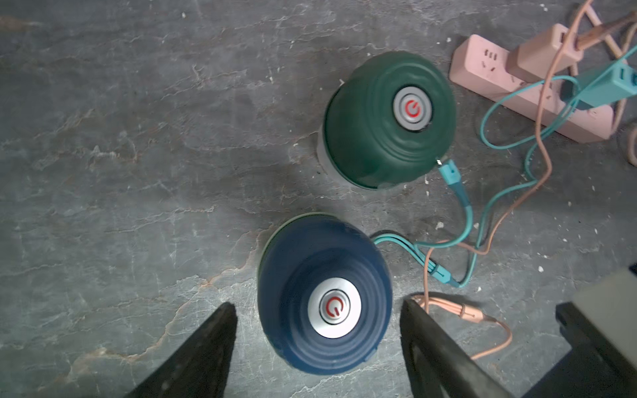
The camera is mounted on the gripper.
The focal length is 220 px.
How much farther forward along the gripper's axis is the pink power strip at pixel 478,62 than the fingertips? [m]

0.228 m more.

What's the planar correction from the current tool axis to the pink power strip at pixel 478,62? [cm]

The gripper should go 18.6 cm to the right and 9.5 cm up.

